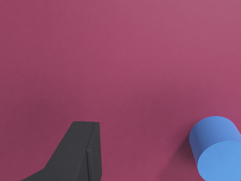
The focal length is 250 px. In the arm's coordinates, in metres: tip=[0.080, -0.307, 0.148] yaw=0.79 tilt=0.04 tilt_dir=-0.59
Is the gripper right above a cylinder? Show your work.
Cylinder: at (220, 151)
Spot straight below the gripper: (166, 78)
Gap right in the image ≈ 0.031 m
Gap up in the image ≈ -0.035 m
Image right, in the arm's axes = (cos(yaw), sin(yaw)) = (cos(0.79), sin(0.79)) = (0.704, 0.710)
Image up, in the arm's axes = (-sin(yaw), cos(yaw)) = (-0.710, 0.704)
Move = gap right · image right + gap up · image up = 0.031 · (0.704, 0.710) + (-0.035) · (-0.710, 0.704) = (0.047, -0.003) m
Goal = tip + move = (0.080, -0.307) + (0.047, -0.003) = (0.127, -0.310) m
Distance to move = √(0.047² + (-0.003)²) = 0.047 m
Lined up (within 0.02 m)? 0.047 ≥ 0.02, so no
